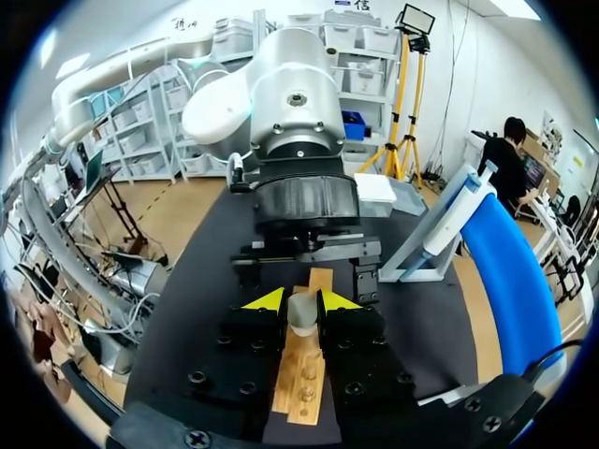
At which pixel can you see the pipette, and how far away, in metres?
(449, 220), 0.192 metres

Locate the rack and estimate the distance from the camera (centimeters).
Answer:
(301, 378), 18.2 centimeters

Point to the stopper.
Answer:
[301, 315]

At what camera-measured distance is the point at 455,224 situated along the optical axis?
7.48 inches

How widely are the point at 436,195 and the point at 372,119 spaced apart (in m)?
1.165

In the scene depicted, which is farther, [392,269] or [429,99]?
[429,99]

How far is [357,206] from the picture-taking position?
0.365 feet

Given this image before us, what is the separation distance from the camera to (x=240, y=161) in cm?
19.7

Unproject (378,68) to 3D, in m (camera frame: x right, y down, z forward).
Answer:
(0.580, -1.156, 1.120)

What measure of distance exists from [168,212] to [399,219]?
7.024ft

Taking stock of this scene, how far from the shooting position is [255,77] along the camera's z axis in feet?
0.586

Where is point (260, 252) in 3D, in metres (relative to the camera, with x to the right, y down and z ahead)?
(-0.039, 0.030, 0.174)

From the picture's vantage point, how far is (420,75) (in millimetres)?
1184

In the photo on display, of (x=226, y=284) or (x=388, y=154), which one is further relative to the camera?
(x=388, y=154)

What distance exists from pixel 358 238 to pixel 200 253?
41.5cm

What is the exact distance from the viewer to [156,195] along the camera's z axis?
6.758 feet

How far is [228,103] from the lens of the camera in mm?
196

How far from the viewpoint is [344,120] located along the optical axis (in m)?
1.853

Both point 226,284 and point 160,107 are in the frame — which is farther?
point 160,107

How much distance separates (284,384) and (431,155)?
269.5cm
